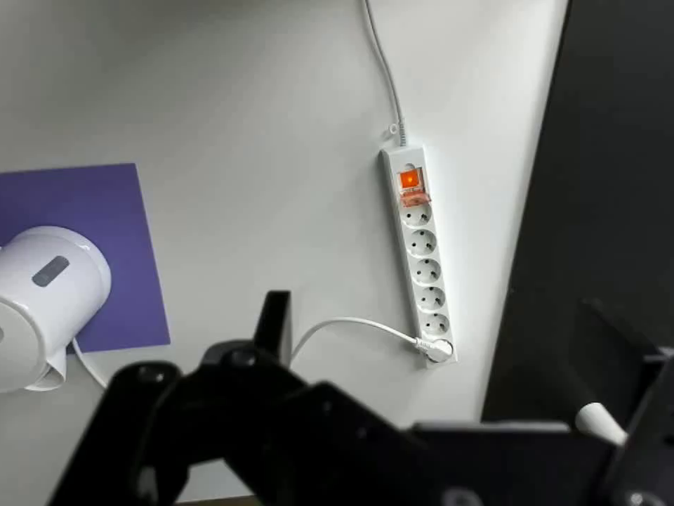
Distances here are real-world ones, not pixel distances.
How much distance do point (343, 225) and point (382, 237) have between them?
0.185ft

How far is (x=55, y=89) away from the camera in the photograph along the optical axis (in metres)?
0.592

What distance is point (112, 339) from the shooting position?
714 mm

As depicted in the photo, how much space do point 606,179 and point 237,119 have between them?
49.7 centimetres

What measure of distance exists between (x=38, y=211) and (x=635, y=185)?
784 mm

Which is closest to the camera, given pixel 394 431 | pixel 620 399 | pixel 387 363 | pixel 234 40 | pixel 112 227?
pixel 394 431

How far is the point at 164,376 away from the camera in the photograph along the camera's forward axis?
0.107 m

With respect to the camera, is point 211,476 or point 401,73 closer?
point 401,73

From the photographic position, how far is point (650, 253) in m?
0.754

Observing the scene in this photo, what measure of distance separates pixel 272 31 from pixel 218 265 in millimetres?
301

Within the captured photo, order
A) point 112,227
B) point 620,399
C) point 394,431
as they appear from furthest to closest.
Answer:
point 112,227 → point 620,399 → point 394,431

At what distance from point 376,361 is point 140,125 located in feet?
1.513

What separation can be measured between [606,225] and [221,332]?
566 mm

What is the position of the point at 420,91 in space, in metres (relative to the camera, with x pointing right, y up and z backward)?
(0.103, 0.200, -0.641)

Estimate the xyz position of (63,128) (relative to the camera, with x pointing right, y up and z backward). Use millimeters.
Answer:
(-322, 146, -608)

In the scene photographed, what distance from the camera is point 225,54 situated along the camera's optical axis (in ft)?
1.965

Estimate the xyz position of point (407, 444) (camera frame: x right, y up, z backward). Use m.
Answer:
(0.011, -0.030, -0.082)

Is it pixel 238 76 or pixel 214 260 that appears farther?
pixel 214 260

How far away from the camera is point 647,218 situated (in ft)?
2.404

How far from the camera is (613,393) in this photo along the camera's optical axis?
13.5 centimetres

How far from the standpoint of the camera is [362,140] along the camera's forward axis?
655 mm

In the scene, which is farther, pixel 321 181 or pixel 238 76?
pixel 321 181

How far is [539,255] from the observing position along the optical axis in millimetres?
738
